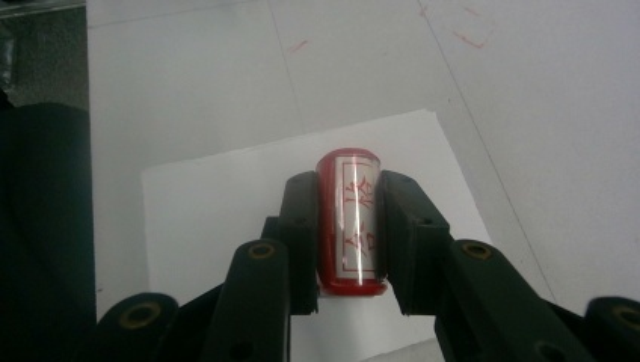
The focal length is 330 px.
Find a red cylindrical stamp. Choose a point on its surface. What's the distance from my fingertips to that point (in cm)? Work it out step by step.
Where the fingertips would meet: at (345, 199), depth ≈ 11.2 cm
Red cylindrical stamp: at (347, 169), depth ≈ 10.2 cm
Forward = object depth − fingertip depth = 10.2 − 11.2 = -1.0 cm
Right of the fingertips ≈ 0.0 cm
Down from the fingertips ≈ -1.0 cm
Total distance = √(forward² + right² + down²) = √((-1.0)² + 0.0² + (-1.0)²) = 1.4 cm
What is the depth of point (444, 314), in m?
0.073
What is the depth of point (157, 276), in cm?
14.4
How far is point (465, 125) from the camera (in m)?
0.177
